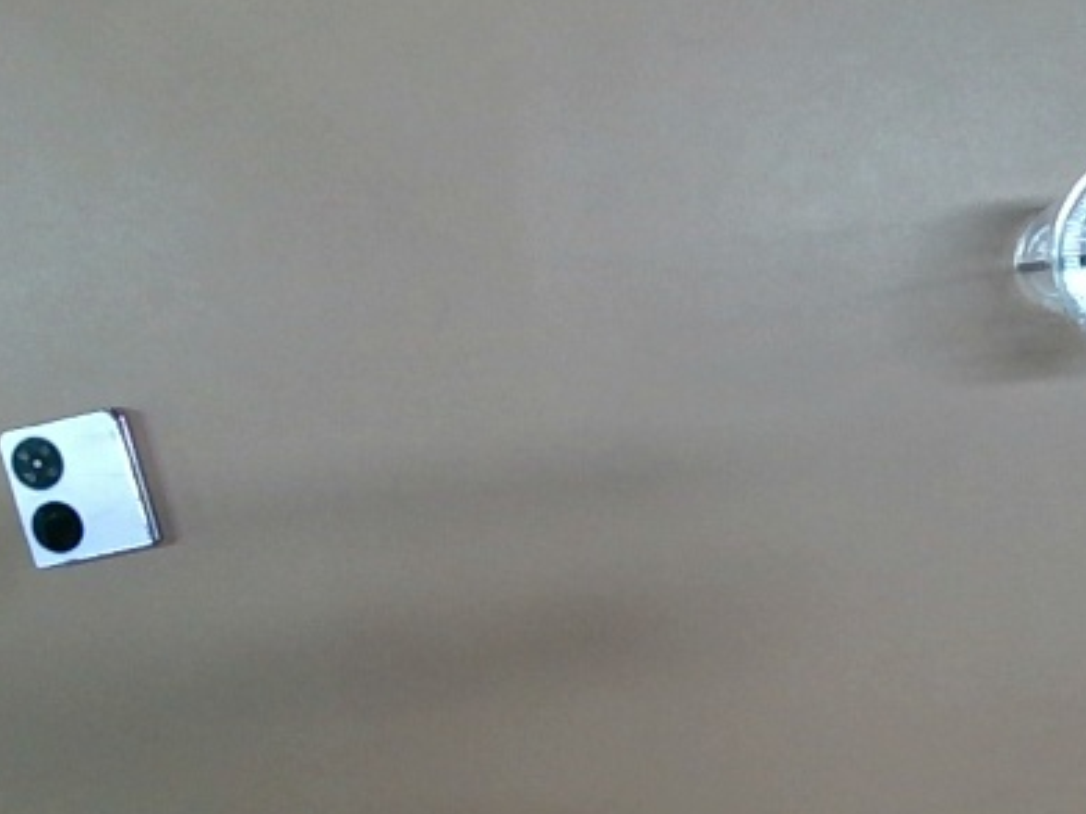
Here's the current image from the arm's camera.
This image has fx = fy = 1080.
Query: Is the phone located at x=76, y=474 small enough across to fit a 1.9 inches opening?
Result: no
